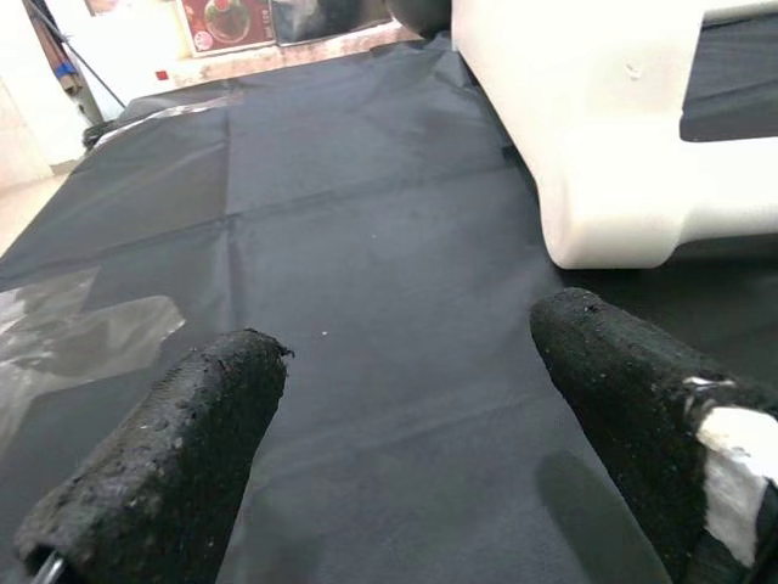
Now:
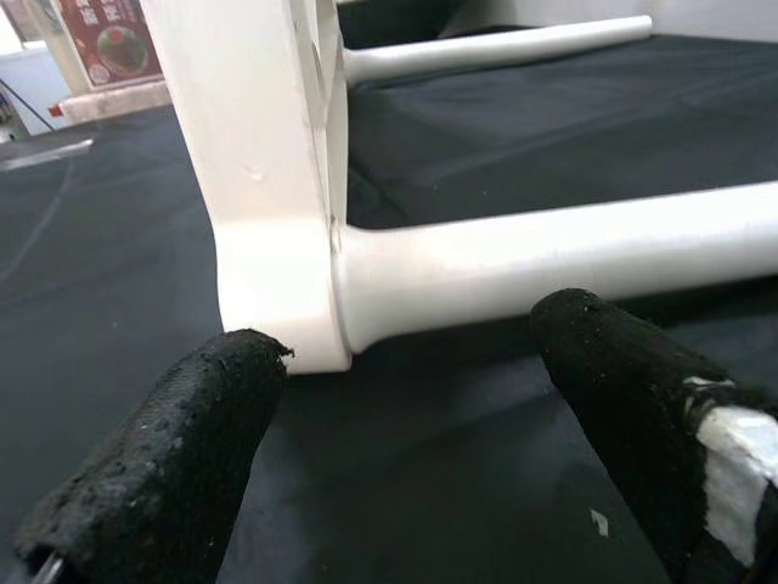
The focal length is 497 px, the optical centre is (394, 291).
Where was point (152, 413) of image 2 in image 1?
on the gripper
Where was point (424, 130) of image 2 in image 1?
hidden
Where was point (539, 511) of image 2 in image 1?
out of view
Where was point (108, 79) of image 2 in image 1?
[211, 46]
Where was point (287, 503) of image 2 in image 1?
hidden
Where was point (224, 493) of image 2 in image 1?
on the gripper
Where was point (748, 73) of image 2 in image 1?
out of view
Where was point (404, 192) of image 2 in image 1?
hidden
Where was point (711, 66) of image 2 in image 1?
out of view
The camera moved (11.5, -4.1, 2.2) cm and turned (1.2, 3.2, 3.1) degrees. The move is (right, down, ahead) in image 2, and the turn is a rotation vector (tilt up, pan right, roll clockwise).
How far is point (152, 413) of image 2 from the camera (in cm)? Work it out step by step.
Same point in image 1: it moves with the camera, so can't triangulate
Depth ≈ 6.7 cm
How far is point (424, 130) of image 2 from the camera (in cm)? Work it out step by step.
Same point in image 1: hidden, so can't triangulate
Depth ≈ 43.2 cm
